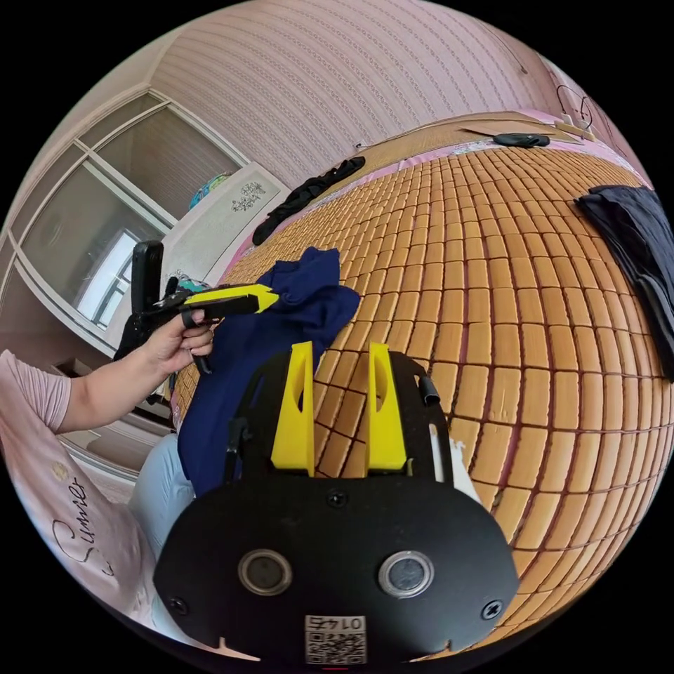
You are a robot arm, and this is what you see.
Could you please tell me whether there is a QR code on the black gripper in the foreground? Yes, there is a QR code on the black gripper.
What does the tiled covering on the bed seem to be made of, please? It seems to be made of bamboo or wooden tiles.
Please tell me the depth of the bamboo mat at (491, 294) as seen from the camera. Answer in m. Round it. 0.13 m
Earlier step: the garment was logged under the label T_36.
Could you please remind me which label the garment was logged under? The garment was logged under the label T_36.
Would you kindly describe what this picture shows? A fisheye view shows a black gripper with yellow fingers over a tiled bed mat with dark garments on it, while a person in a pink shirt holds another yellow-tipped gripper on the left.
